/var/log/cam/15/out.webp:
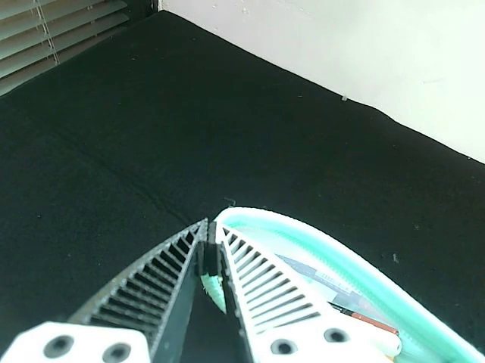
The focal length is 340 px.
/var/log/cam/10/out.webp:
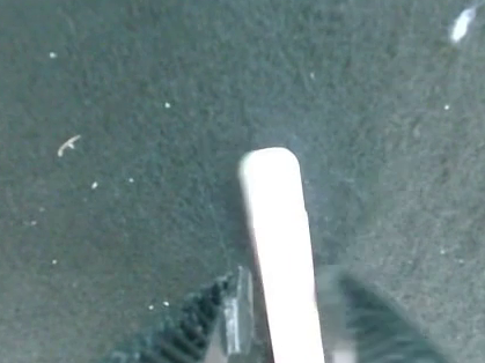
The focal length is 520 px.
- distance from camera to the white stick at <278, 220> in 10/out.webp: 13.6 cm
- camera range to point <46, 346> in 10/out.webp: 15.8 cm
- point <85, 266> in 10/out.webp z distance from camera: 15.2 cm
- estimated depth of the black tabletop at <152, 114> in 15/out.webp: 48.0 cm
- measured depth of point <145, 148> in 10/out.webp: 14.2 cm
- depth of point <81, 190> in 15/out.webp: 40.4 cm
